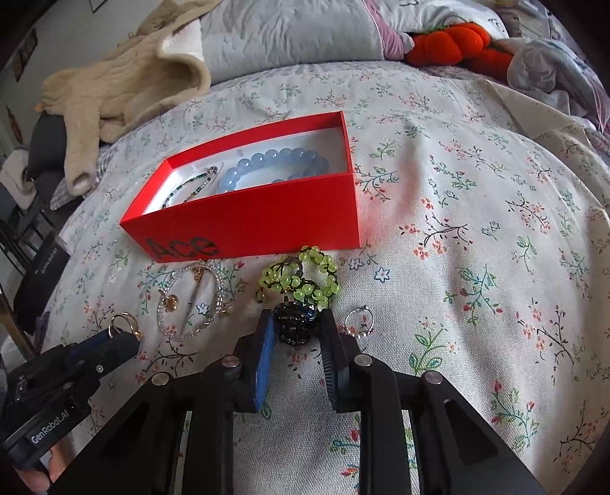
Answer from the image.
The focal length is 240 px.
how far between the spot at pixel (349, 176) and the spot at pixel (293, 415)
A) 12 cm
B) 5 cm
=> A
depth from camera for the spot at pixel (308, 86)
A) 19 cm
B) 36 cm
=> B
how far between the spot at pixel (323, 448) and the spot at pixel (379, 260)
A) 3 cm
B) 11 cm
C) 5 cm
D) 1 cm
=> B
